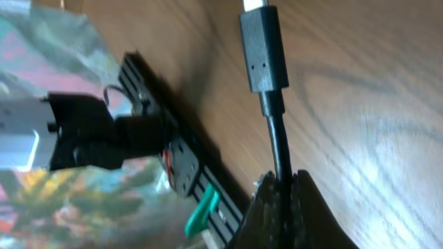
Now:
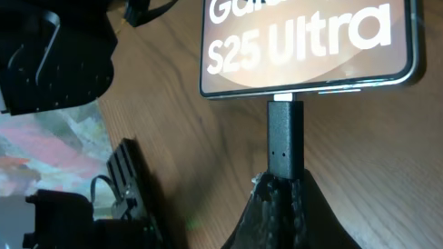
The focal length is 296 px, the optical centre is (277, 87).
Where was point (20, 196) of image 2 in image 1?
[34, 99]
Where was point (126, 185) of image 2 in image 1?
[137, 90]
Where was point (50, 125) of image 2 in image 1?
[62, 63]
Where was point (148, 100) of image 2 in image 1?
[138, 11]
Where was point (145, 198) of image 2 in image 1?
[156, 96]
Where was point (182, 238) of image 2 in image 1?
[196, 121]
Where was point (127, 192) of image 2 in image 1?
[139, 95]
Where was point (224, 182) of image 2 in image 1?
[221, 63]
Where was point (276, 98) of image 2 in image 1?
moved
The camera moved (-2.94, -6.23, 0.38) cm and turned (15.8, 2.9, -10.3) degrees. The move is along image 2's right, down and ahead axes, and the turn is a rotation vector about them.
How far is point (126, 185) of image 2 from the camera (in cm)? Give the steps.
Match in image 1: (137, 90)
Lens distortion: small
Without the rotation = (137, 90) rotated by (-15.8, -2.9, 10.3) degrees = (108, 146)
Parallax in y = 146 − 185 = -39 px
Pixels from centre = 146 − 87 = 59 px
Depth = (focal length × move down − pixels from centre × move ahead) / parallax = (296 × (-6.23) − 59 × 0.38) / (-39) = (-1844.08 − 22.42) / (-39) = -1866.5 / (-39) = 47.9 cm
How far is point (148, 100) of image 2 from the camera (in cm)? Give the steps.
Match in image 1: (138, 11)
Lens distortion: small
Without the rotation = (138, 11) rotated by (-15.8, -2.9, 10.3) degrees = (134, 69)
Parallax in y = 69 − 100 = -31 px
Pixels from centre = 69 − 87 = -18 px
Depth = (focal length × move down − pixels from centre × move ahead) / parallax = (296 × (-6.23) − (-18) × 0.38) / (-31) = (-1844.08 − (-6.84)) / (-31) = -1837.24 / (-31) = 59.3 cm
